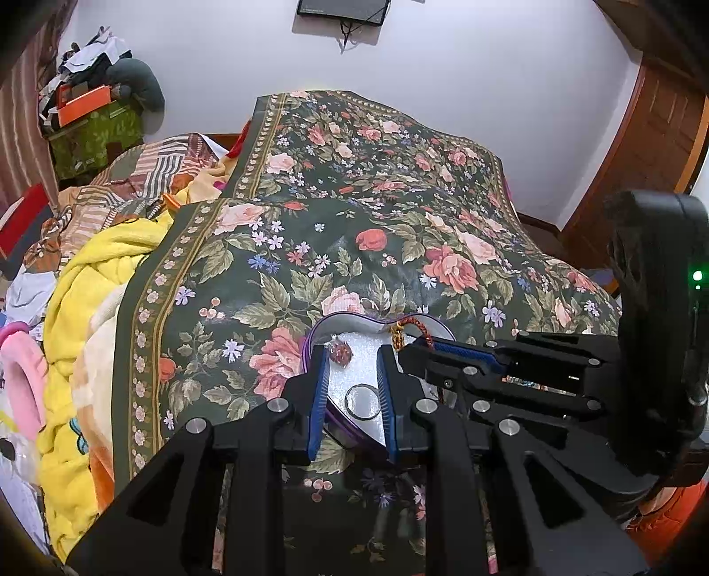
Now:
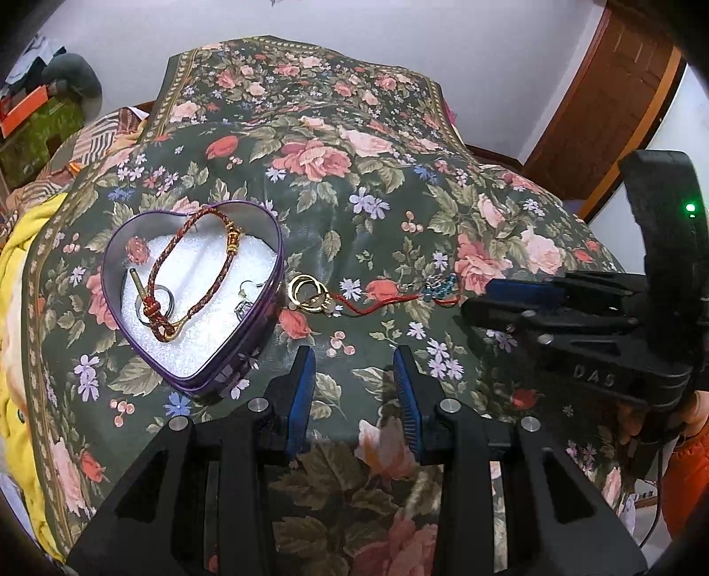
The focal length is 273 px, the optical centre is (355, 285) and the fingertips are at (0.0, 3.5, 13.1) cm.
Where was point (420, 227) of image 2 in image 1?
[521, 331]
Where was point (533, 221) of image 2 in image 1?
[591, 321]
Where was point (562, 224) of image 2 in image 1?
[611, 322]
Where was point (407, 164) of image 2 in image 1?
[509, 272]
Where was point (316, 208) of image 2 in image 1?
[460, 317]
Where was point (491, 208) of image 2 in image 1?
[562, 310]
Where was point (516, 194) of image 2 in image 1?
[579, 295]
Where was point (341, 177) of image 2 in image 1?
[475, 289]
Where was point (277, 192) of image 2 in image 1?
[430, 298]
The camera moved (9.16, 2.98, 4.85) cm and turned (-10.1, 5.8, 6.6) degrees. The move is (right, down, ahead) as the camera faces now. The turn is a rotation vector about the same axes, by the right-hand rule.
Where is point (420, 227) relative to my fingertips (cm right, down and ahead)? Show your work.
In image 1: (521, 331)
Lens distortion: too large to triangulate
Depth ≈ 19.8 cm
Right of the camera ≈ 4.9 cm
Down from the camera ≈ -4.3 cm
From the fingertips = (right, down, depth) − fingertips = (4.9, -4.3, 19.8) − (0.0, 3.5, 13.1) = (4.9, -7.8, 6.7) cm
Would the fingertips close on that exact spot? no
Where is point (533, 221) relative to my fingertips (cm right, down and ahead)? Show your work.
In image 1: (591, 321)
Lens distortion: too large to triangulate
Depth ≈ 21.8 cm
Right of the camera ≈ 17.3 cm
Down from the camera ≈ -6.2 cm
From the fingertips = (right, down, depth) − fingertips = (17.3, -6.2, 21.8) − (0.0, 3.5, 13.1) = (17.3, -9.7, 8.7) cm
Would the fingertips close on that exact spot? no
